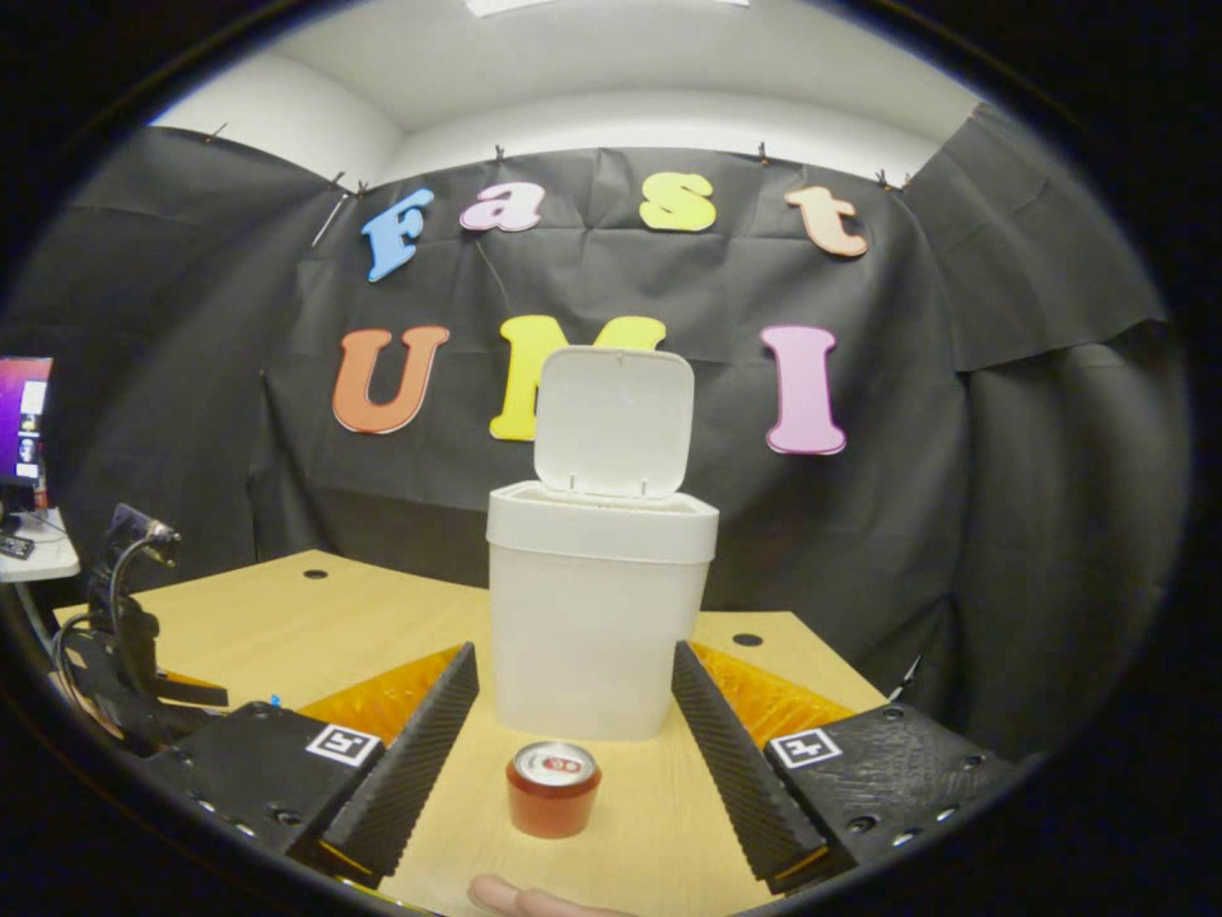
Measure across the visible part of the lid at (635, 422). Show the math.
Physical size ≈ 19.3 cm
Edge pixels: (536, 414), (691, 428)
Size in pixels = √((691 − 536)² + (428 − 414)²) = 156 px
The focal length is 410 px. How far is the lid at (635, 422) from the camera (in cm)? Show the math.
Distance = focal length × physical size / size in pixels = 410 × 19.3 / 156 = 50.7 cm
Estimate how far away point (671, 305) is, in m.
0.794
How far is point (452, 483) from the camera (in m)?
0.838
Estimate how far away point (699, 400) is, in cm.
76.5
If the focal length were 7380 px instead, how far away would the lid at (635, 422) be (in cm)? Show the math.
Distance = focal length × physical size / size in pixels = 7380 × 19.3 / 156 = 913.0 cm
